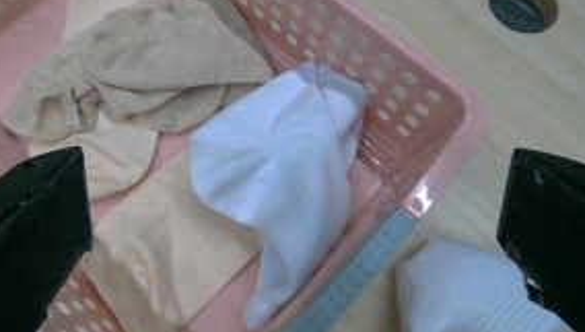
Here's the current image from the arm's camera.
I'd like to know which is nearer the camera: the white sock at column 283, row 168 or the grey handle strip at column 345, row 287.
The grey handle strip.
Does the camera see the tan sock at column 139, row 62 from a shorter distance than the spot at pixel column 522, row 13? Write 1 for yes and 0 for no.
1
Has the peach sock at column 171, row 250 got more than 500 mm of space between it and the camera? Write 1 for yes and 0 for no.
0
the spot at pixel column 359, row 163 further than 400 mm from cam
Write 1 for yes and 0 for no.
0
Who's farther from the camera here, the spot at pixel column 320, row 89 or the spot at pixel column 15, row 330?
The spot at pixel column 320, row 89.
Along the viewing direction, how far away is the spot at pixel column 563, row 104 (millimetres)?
309 mm.
